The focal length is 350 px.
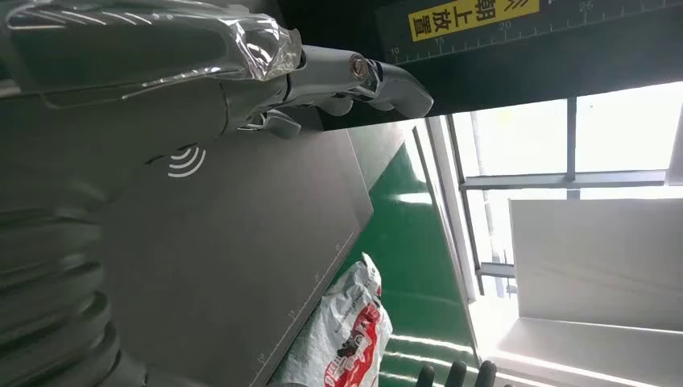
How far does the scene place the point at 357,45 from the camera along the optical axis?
0.289 metres

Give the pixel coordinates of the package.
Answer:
(348, 334)
